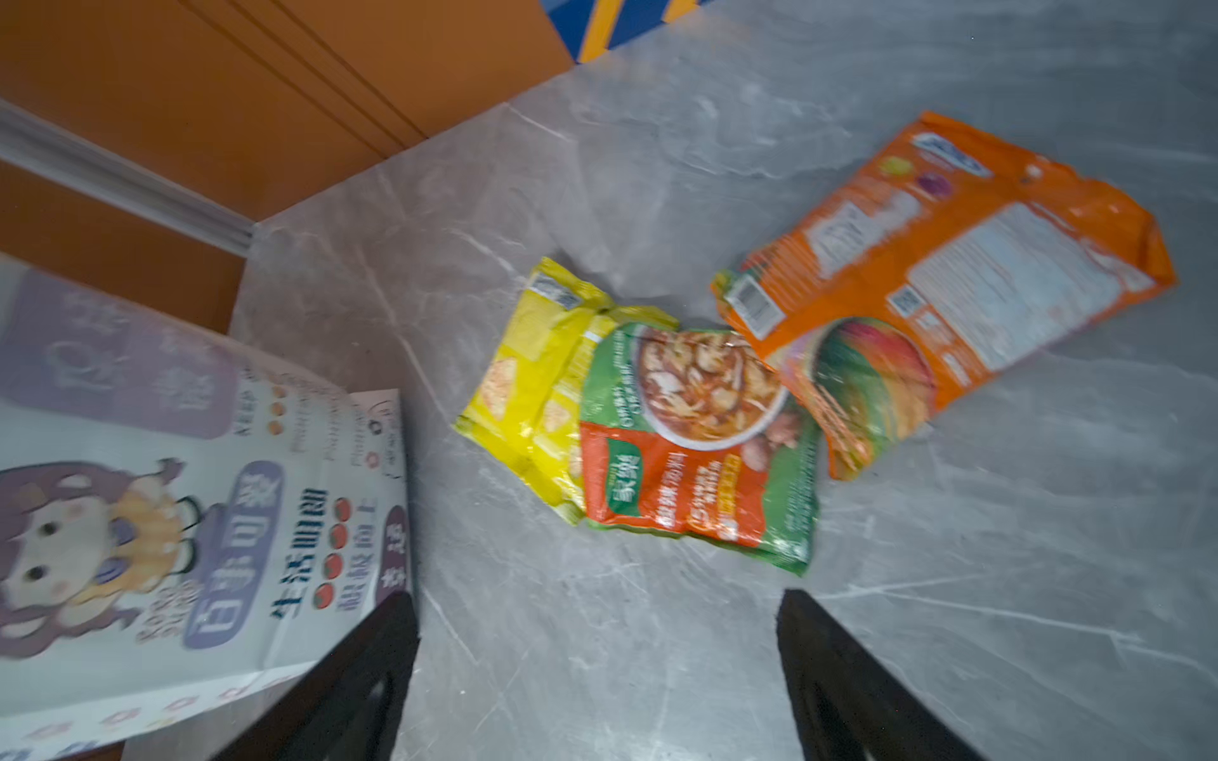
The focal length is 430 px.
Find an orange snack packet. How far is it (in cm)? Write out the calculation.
Position in the image: (966, 252)
Edge pixels: (868, 163), (1006, 367)
Apparent size = √((1006 − 868)² + (367 − 163)²) = 246 px
Physical size ≈ 12.0 cm
Distance from the camera = focal length × physical size ÷ apparent size = 430 × 12.0 ÷ 246 = 21.0 cm
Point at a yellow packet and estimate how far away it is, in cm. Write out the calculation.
Position in the image: (560, 305)
Edge pixels: (488, 450), (577, 278)
Apparent size = √((577 − 488)² + (450 − 278)²) = 194 px
Physical size ≈ 13.9 cm
Distance from the camera = focal length × physical size ÷ apparent size = 430 × 13.9 ÷ 194 = 30.8 cm
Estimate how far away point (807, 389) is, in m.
0.214
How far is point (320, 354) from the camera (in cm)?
50.7
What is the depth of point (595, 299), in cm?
31.2
